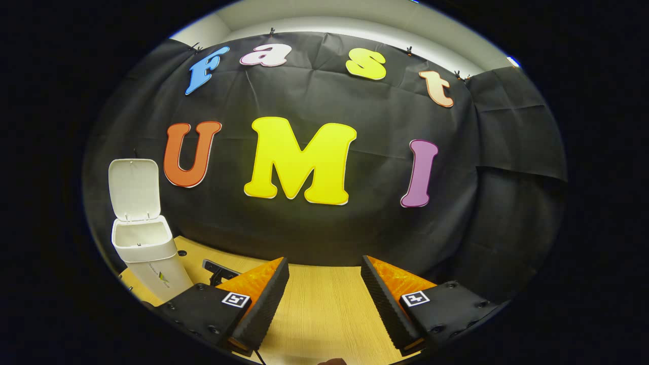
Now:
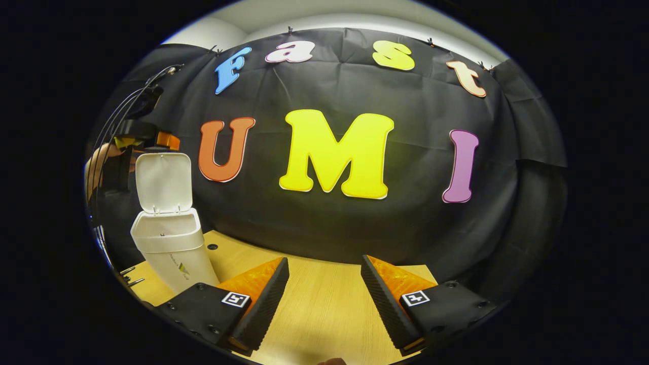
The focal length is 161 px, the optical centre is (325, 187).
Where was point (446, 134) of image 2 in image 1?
[406, 143]
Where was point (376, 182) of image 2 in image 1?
[337, 189]
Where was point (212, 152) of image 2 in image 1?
[177, 156]
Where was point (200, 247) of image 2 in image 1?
[175, 255]
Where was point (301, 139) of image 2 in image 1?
[267, 147]
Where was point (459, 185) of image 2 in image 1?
[416, 190]
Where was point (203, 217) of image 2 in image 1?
[171, 224]
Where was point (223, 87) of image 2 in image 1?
[193, 88]
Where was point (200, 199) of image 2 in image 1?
[166, 205]
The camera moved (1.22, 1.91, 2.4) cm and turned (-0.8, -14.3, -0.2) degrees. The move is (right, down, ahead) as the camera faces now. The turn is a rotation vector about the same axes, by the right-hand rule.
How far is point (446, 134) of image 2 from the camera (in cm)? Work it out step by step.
In image 1: (406, 143)
Lens distortion: too large to triangulate
Depth by eye ≈ 46.1 cm
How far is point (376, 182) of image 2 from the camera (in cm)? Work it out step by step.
In image 1: (337, 189)
Lens distortion: small
Corrected for the turn = (337, 189) rotated by (0.8, 14.3, 0.2) degrees = (379, 187)
Shift in y = 187 - 182 = 5 px, too small to triangulate
Depth by eye ≈ 53.2 cm
